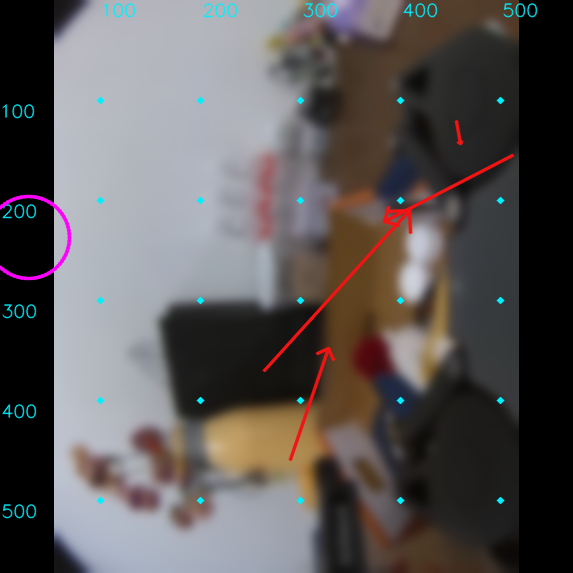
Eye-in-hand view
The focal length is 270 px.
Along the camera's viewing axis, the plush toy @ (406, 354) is 20.7 centimetres out.
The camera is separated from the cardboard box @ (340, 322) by 34.1 centimetres.
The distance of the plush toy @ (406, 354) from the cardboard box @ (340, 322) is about 14.0 centimetres.
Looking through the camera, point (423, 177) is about 6.9 centimetres away.
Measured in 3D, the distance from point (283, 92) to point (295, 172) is 24.1 centimetres.
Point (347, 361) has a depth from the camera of 35.5 centimetres.
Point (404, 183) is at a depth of 11.0 centimetres.
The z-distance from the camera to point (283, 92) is 52.4 centimetres.
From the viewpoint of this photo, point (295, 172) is 51.9 centimetres away.
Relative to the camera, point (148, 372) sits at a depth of 53.5 centimetres.
